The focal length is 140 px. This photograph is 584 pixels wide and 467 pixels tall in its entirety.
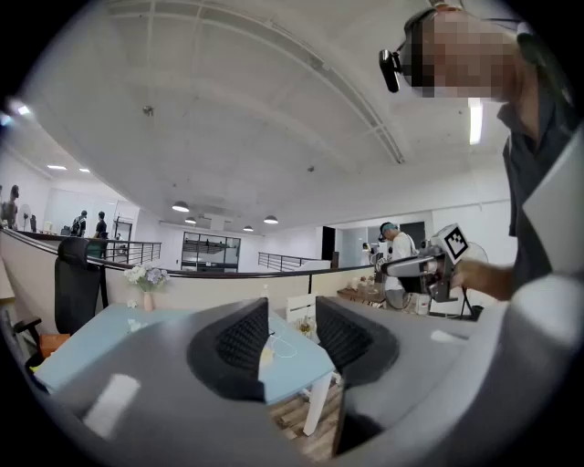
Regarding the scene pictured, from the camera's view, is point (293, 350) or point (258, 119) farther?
point (258, 119)

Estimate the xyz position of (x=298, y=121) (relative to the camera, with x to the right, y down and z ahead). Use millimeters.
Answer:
(90, -2072, 2195)

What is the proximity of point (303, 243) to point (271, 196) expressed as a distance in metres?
2.335

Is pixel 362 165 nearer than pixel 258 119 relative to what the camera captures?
No

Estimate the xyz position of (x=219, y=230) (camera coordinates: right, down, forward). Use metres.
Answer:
(-3.604, -0.011, 6.130)

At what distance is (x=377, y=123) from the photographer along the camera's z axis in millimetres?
1745

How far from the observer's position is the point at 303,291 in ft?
4.571

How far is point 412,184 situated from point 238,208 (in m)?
6.369

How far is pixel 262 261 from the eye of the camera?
22.096 ft

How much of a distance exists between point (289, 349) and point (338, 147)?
11.498 feet

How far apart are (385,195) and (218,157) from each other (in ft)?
14.381

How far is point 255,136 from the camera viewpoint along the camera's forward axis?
2.576 metres

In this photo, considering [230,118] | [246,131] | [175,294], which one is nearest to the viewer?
[175,294]

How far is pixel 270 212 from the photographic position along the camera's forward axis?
21.399 ft

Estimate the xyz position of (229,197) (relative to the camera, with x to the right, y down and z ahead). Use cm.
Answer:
(-256.6, -131.9, 506.4)

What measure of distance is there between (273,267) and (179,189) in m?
5.148

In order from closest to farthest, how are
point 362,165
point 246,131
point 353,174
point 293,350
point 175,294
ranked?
1. point 293,350
2. point 175,294
3. point 246,131
4. point 362,165
5. point 353,174

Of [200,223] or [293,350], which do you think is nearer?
[293,350]

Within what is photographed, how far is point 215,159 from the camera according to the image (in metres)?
3.125

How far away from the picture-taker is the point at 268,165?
355.4cm

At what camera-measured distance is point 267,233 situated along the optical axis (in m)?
6.962

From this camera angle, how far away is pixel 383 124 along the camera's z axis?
1.727m

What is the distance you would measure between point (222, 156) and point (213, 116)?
1.179 metres
